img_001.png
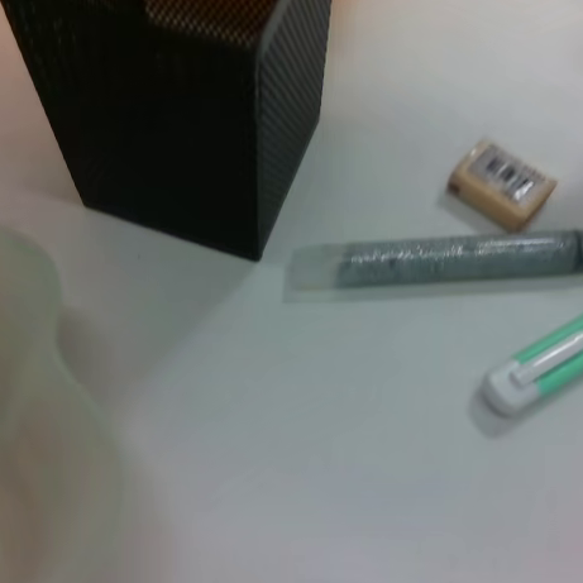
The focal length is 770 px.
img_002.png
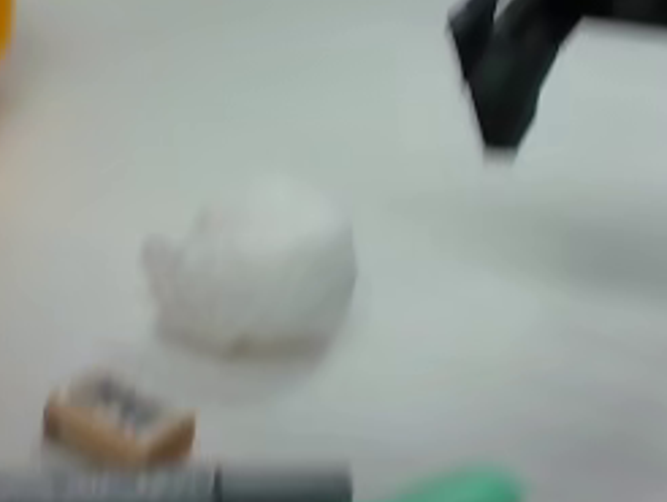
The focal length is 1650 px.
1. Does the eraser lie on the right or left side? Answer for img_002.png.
left
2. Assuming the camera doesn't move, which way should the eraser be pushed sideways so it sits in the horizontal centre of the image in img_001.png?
left
